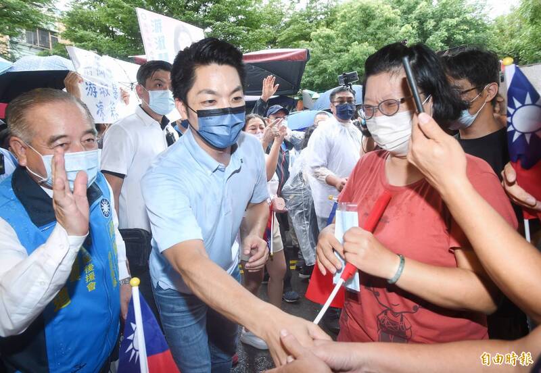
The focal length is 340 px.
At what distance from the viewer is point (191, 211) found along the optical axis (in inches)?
60.8

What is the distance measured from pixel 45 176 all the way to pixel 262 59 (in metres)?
6.33

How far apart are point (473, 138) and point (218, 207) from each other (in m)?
1.93

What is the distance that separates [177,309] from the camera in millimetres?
1954

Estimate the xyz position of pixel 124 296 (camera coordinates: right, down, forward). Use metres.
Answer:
(-0.93, 0.70, 2.13)

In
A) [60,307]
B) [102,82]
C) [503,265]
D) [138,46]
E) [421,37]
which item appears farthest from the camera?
[421,37]

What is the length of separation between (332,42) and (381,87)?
75.6ft

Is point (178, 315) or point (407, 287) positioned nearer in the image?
point (407, 287)

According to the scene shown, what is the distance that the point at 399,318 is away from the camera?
135 cm

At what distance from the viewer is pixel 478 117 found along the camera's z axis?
8.02ft

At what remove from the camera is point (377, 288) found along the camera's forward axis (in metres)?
1.42

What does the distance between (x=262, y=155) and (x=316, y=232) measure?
2482 mm

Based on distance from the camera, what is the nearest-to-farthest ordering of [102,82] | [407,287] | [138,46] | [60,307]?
[407,287], [60,307], [102,82], [138,46]

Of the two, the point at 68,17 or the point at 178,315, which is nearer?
the point at 178,315

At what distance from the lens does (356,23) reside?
72.4 ft

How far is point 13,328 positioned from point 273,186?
3.19 m

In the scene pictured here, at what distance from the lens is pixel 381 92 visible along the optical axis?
62.1 inches

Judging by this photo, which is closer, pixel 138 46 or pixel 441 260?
pixel 441 260

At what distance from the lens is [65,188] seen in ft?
4.47

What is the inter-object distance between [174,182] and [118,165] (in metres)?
1.49

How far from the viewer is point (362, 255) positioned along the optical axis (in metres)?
1.24

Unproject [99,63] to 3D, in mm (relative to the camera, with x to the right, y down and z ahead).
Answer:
(-2076, -1492, 4078)

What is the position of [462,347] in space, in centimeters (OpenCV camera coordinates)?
(65, 54, 113)
